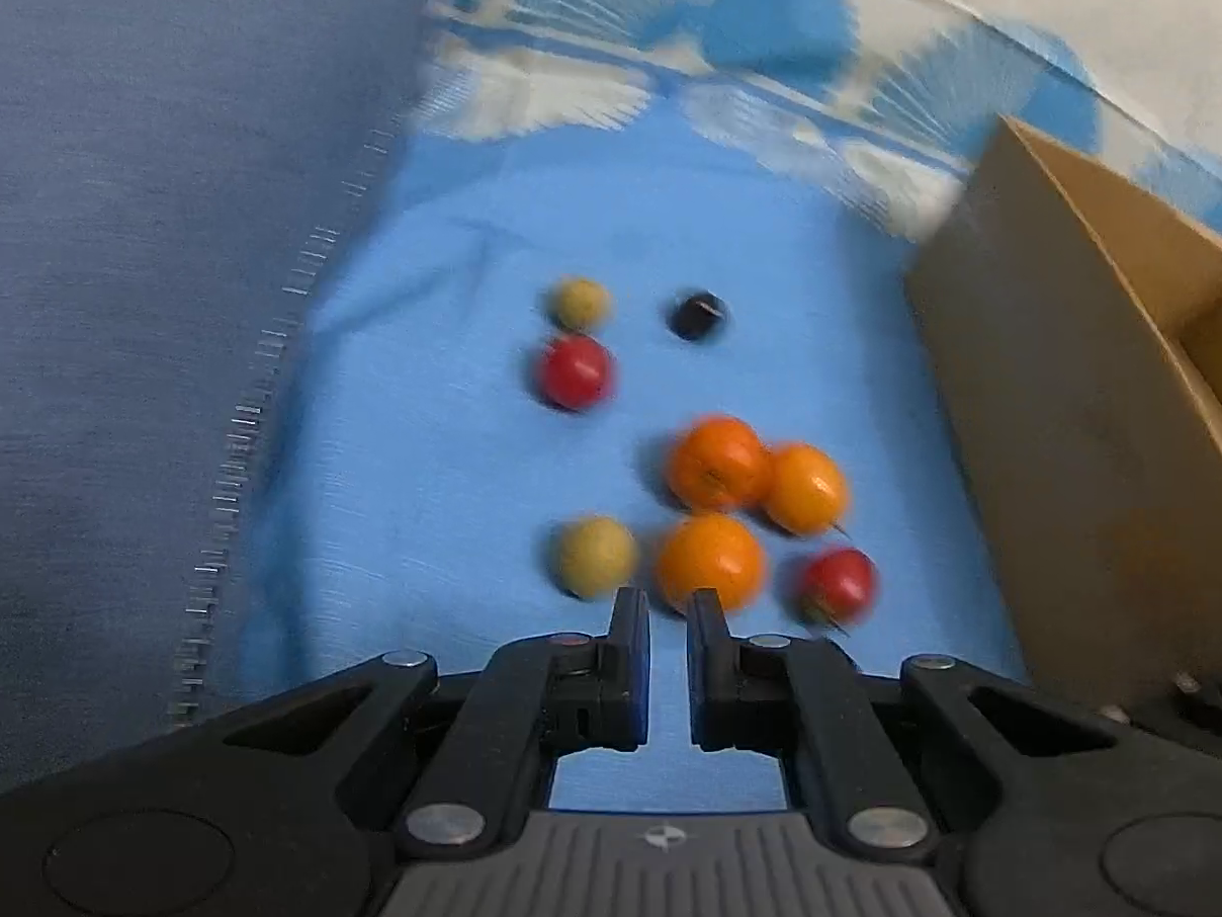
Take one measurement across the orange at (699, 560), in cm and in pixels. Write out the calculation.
Real size: about 4.1 cm
Edges: (655, 558), (767, 565)
Apparent size = sqrt((767 - 655)^2 + (565 - 558)^2) = 112 px
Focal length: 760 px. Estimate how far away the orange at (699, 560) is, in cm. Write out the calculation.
Distance from the camera = focal length * real size / apparent size = 760 * 4.1 / 112 = 27.8 cm
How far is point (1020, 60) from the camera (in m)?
0.565
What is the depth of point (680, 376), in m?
0.358
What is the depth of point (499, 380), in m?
0.316
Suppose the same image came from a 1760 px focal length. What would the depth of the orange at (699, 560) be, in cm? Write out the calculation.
Distance from the camera = focal length * real size / apparent size = 1760 * 4.1 / 112 = 64.4 cm
